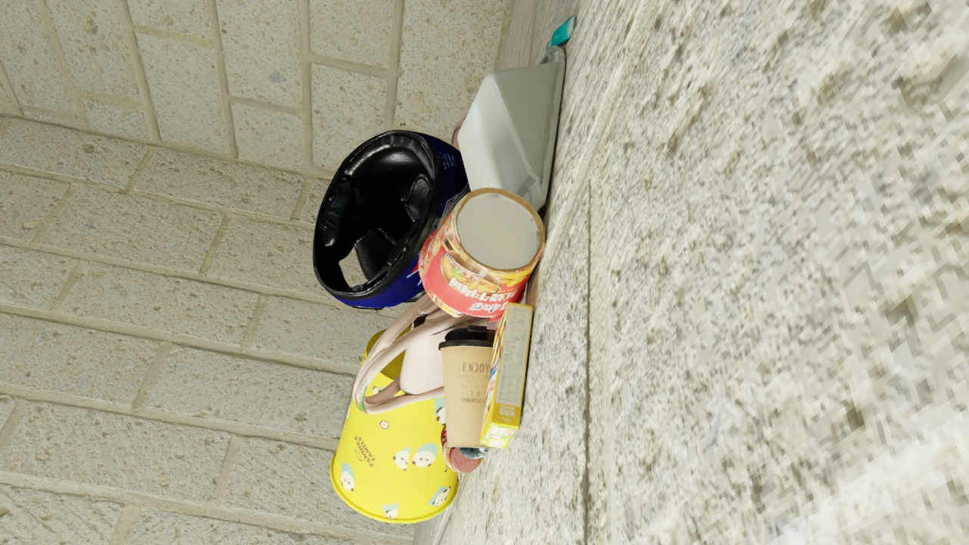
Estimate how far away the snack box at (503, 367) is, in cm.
76.1
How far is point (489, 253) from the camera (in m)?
0.748
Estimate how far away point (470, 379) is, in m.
0.805
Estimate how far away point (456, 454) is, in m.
0.970
